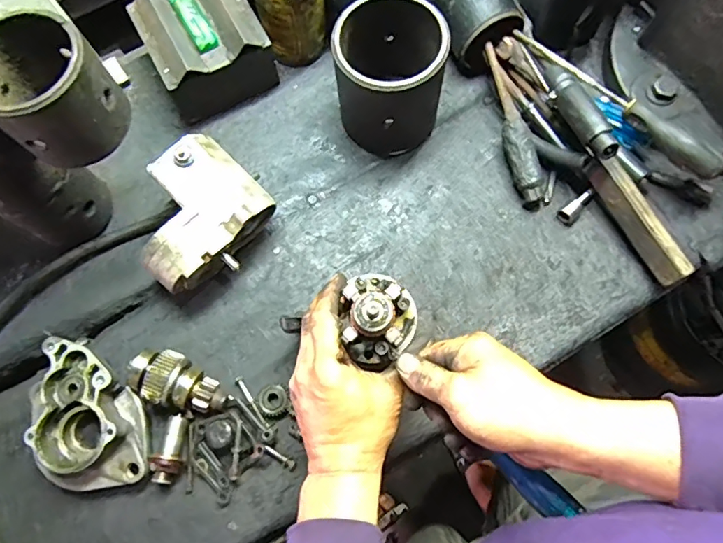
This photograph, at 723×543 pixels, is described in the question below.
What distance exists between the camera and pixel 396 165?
57.8 cm

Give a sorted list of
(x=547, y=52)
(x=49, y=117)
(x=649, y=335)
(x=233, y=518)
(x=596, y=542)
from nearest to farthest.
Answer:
(x=596, y=542)
(x=49, y=117)
(x=233, y=518)
(x=547, y=52)
(x=649, y=335)

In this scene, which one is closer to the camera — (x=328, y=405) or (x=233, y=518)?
(x=328, y=405)

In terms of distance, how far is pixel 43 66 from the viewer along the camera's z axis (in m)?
0.415

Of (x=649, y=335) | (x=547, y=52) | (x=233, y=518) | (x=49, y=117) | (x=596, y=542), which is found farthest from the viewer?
(x=649, y=335)

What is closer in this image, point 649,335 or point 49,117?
point 49,117

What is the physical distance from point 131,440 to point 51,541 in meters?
0.125

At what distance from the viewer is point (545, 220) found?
550 mm

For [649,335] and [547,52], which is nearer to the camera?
[547,52]

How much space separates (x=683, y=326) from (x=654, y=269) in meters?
0.614

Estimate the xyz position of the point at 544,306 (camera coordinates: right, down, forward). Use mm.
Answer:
(193, 37, 527)

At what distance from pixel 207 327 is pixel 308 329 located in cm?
18.0

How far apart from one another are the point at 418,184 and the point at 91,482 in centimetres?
45.1

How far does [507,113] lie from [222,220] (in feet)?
1.063

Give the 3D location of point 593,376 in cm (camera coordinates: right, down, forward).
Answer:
(60.6, 27.3, 130.4)

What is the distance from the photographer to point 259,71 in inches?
22.17

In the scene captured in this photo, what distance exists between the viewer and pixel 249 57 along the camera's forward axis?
0.540m

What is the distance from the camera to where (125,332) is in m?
0.536

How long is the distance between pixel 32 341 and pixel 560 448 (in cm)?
52.7

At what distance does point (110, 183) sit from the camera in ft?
1.896

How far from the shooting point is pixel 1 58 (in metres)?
0.381

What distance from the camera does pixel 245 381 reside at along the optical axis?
521 mm

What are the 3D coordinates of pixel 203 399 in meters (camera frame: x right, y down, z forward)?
(-0.154, 0.125, 0.488)
